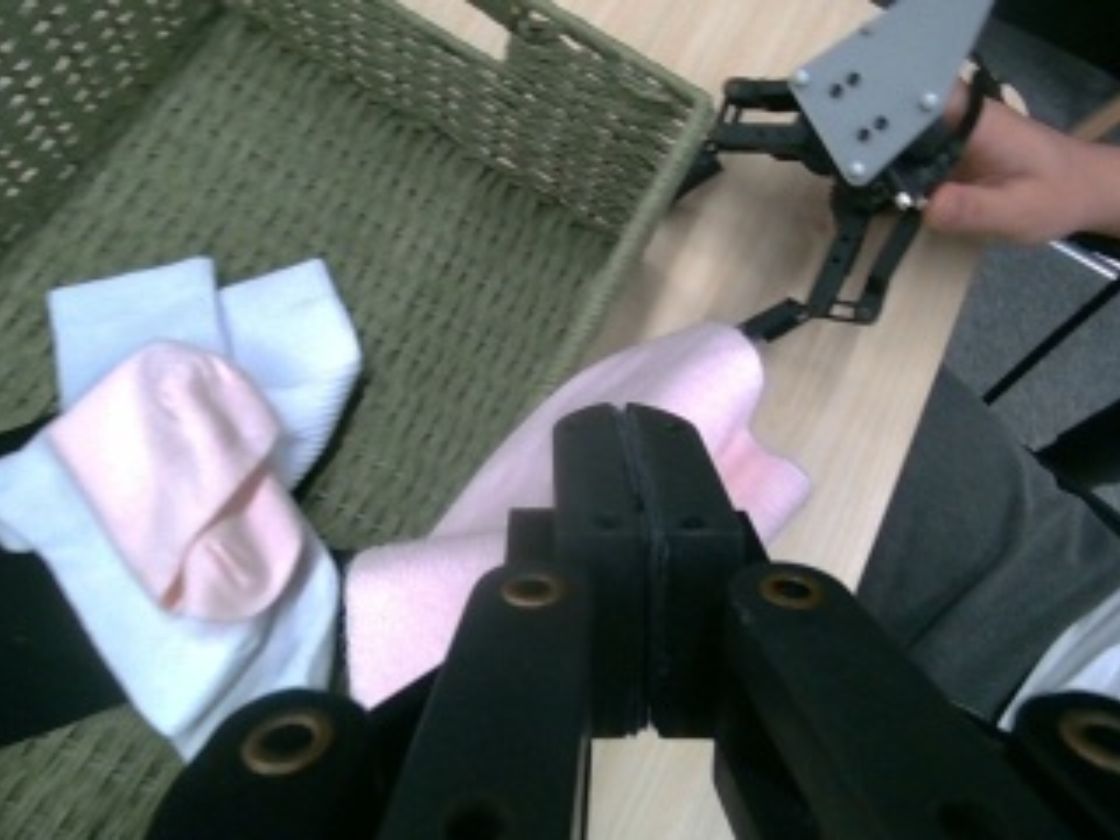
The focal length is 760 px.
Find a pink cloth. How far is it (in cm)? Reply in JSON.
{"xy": [162, 439], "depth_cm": 28.4}
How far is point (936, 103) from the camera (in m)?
0.287
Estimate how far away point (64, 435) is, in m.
0.291
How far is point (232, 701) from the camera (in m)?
0.281
